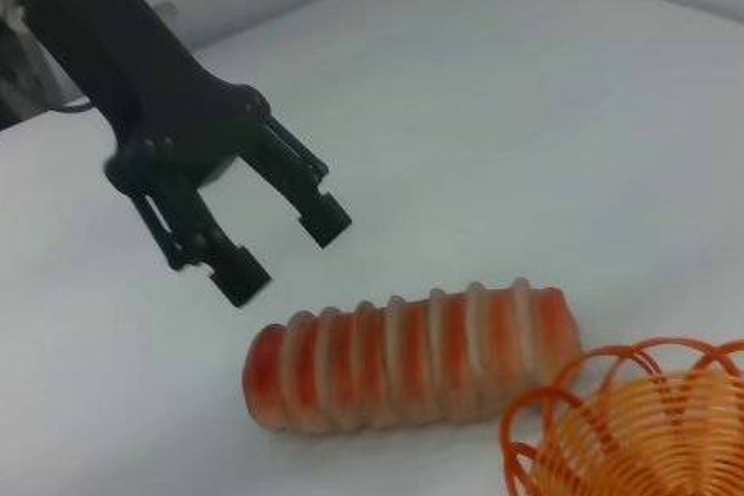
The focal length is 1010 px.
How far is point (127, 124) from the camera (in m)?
0.369
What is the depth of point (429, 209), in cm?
62.0
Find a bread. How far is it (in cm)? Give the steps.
Location: (416, 354)
Opposite edges: (244, 390), (578, 335)
Size in the image = √((578 − 244)² + (390 − 335)²) = 338 px
Real size ≈ 15.7 cm
Distance from the camera = focal length × real size ÷ size in the image = 1010 × 15.7 ÷ 338 = 46.9 cm
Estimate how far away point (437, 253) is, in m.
0.581
